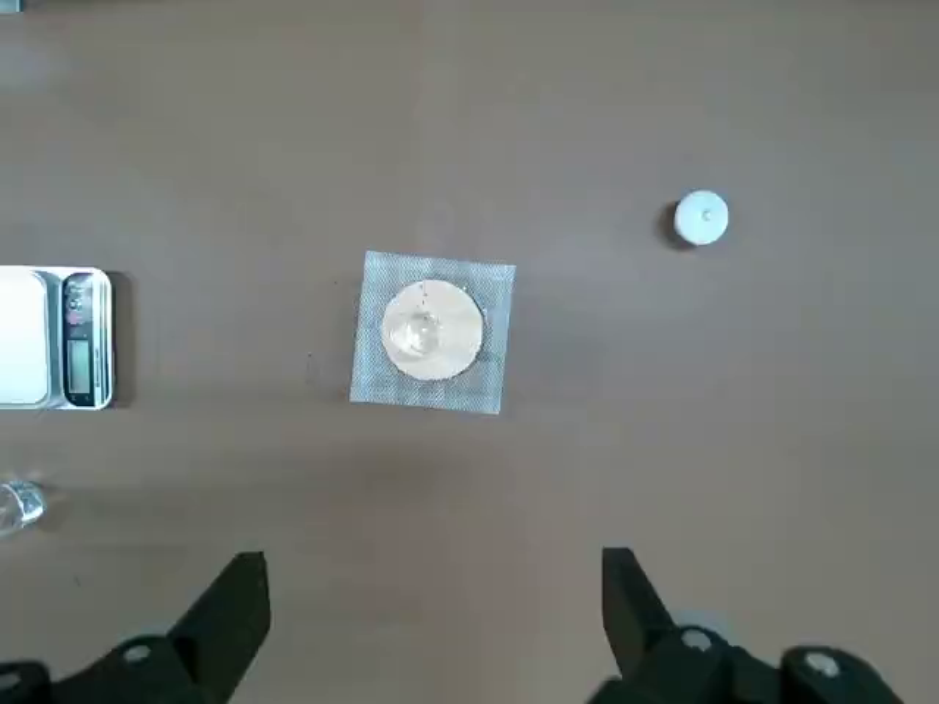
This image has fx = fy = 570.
1. If you were aiming the camera, would you swing it right or left to put the balance located at (x=56, y=343) dead centre?
[a] right
[b] left
b
2. Sorting the pale round disc located at (x=432, y=323) and the balance located at (x=56, y=343) by pixel x in ascending order, which comes first, the pale round disc located at (x=432, y=323) or the balance located at (x=56, y=343)?
[a] the pale round disc
[b] the balance
b
